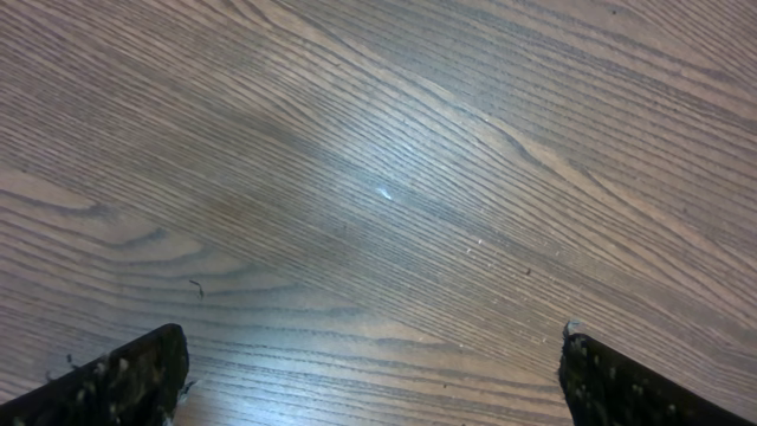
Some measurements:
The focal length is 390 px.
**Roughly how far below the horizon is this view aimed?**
79 deg

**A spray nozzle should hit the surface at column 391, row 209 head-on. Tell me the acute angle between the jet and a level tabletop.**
90 deg

